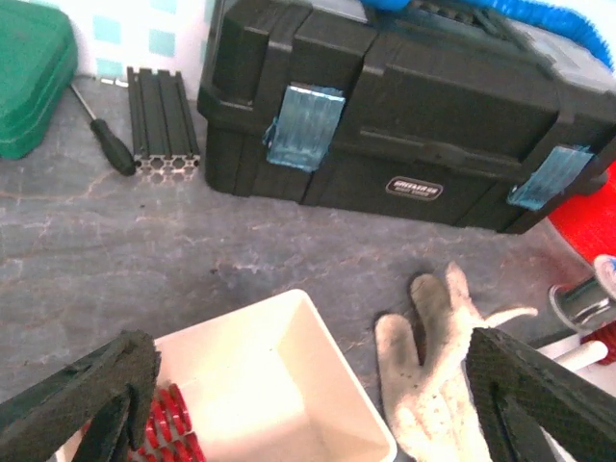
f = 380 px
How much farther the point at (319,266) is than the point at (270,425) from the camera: 102 mm.
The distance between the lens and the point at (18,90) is 313 mm.
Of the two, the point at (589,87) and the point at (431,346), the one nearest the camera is the point at (431,346).
